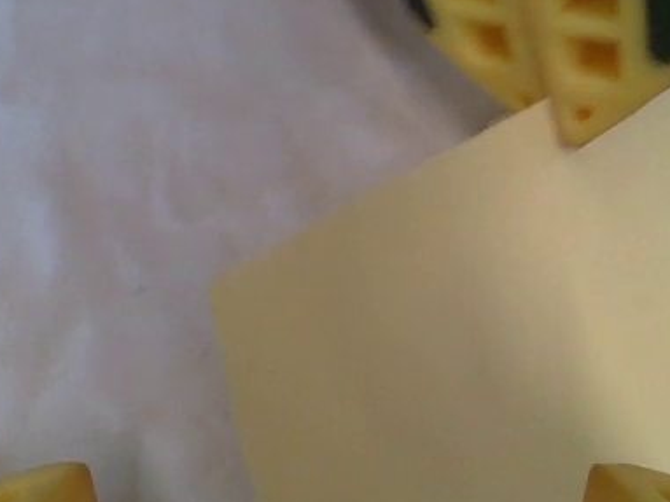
range the spot at pixel (79,501) to the paper at (530,389) ... 3.3 inches
depth to the paper at (530,389) ... 5.3 inches
which farther the spot at pixel (147,245) or the spot at pixel (42,469) ... the spot at pixel (147,245)
the spot at pixel (312,196) observed depth ... 5.7 inches
the spot at pixel (79,501) distance to camera ... 3.5 inches
the spot at pixel (532,390) camera range ... 5.3 inches
the spot at pixel (532,390) distance from the spot at pixel (147,245) ... 3.1 inches
